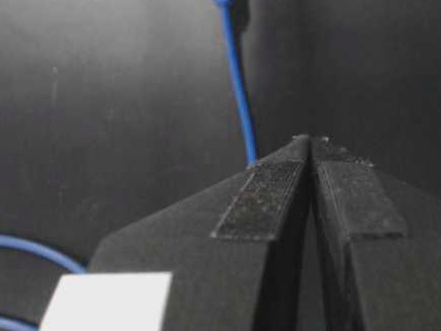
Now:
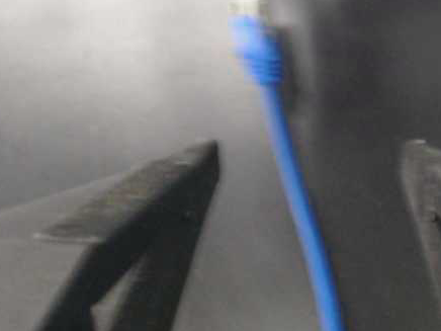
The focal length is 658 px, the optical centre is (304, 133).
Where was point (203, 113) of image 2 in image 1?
[175, 24]
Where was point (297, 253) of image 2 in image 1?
[236, 127]
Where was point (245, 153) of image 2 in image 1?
[204, 54]
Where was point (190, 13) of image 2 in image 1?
out of view
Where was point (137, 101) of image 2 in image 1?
[125, 10]
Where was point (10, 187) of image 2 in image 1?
[24, 65]
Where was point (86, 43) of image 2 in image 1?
out of view
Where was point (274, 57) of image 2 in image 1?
out of view
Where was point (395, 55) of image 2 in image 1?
out of view
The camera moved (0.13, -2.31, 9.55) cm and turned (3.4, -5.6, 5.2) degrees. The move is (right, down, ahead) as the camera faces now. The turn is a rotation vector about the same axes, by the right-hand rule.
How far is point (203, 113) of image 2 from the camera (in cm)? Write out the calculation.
Match in image 1: (175, 24)
Lens distortion: small
Corrected for the turn = (175, 24) rotated by (-3.4, 5.6, -5.2) degrees = (234, 74)
Disparity in y = 74 - 113 = -39 px
Pixels from centre = 74 - 133 = -59 px
Depth = (focal length * move down - pixels from centre * move ahead) / disparity = (658 * (-2.31) - (-59) * 9.55) / (-39) = (-1519.98 - (-563.45)) / (-39) = -956.53 / (-39) = 24.5 cm
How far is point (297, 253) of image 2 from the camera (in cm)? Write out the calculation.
Match in image 1: (236, 127)
Lens distortion: small
Corrected for the turn = (236, 127) rotated by (-3.4, 5.6, -5.2) degrees = (302, 169)
Disparity in y = 169 - 253 = -84 px
Pixels from centre = 169 - 133 = 36 px
Depth = (focal length * move down - pixels from centre * move ahead) / disparity = (658 * (-2.31) - 36 * 9.55) / (-84) = (-1519.98 - 343.8) / (-84) = -1863.78 / (-84) = 22.2 cm
